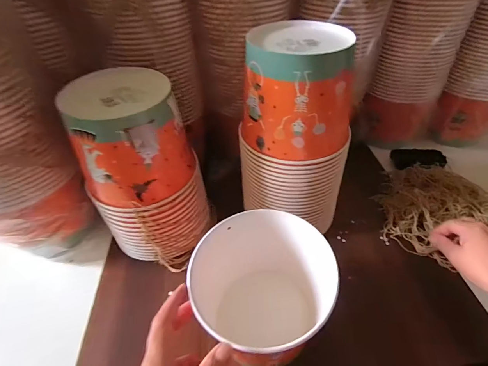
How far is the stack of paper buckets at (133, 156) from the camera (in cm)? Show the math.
Edge pixels: (103, 69), (178, 271)
Actual span ~ 31.3 cm
Apparent span = sqrt((178 - 103)**2 + (271 - 69)**2) = 215 px
Focal length ~ 280 px
Depth = focal length * actual span / apparent span = 280 * 31.3 / 215 = 40.8 cm
